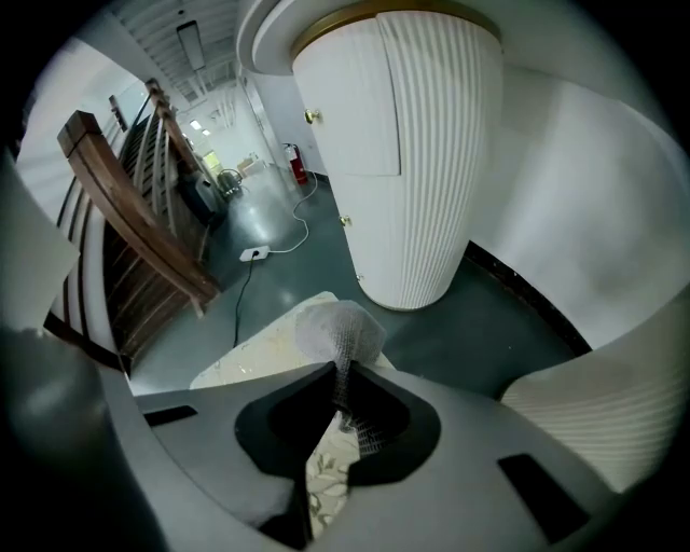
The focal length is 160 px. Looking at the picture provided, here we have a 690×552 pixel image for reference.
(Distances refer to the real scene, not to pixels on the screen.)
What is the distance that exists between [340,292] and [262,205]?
1.512m

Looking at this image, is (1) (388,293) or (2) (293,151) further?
(2) (293,151)

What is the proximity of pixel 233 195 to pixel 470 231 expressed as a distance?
10.808 ft

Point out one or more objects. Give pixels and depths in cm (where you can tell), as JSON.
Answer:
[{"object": "white ribbed pedestal", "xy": [399, 150], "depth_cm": 18.5}, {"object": "seat", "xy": [265, 348]}, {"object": "cloth", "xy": [339, 328]}]

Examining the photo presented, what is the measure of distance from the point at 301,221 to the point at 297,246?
11.33 inches

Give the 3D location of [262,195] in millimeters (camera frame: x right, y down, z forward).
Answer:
(-1049, -1081, 1803)

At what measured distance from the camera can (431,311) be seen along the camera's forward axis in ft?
1.842

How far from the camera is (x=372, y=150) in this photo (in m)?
0.200

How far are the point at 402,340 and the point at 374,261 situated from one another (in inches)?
11.71

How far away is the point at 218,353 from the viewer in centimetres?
62.8

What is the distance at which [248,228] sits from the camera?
1.304m

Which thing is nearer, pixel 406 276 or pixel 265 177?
pixel 406 276

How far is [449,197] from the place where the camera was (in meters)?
0.236

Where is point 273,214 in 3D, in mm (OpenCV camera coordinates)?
(-653, -607, 1349)

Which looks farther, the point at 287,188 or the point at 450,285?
the point at 287,188

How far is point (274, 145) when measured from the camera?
2.066 meters

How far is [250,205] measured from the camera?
169.6 cm

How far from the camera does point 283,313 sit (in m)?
0.698
